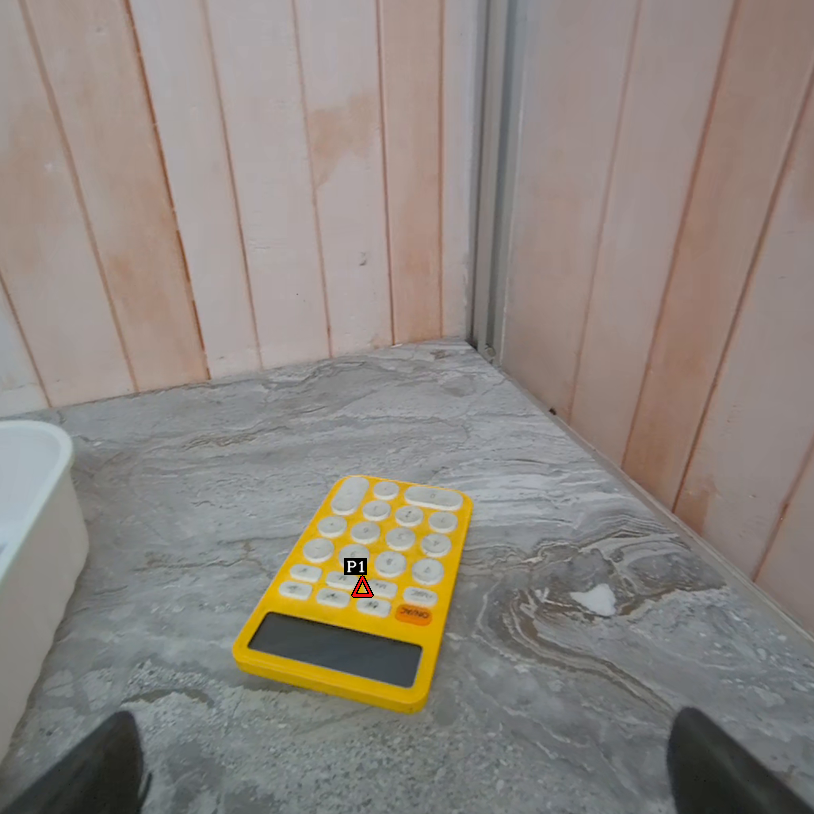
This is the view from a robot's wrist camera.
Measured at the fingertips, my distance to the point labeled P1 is 0.16 meters.
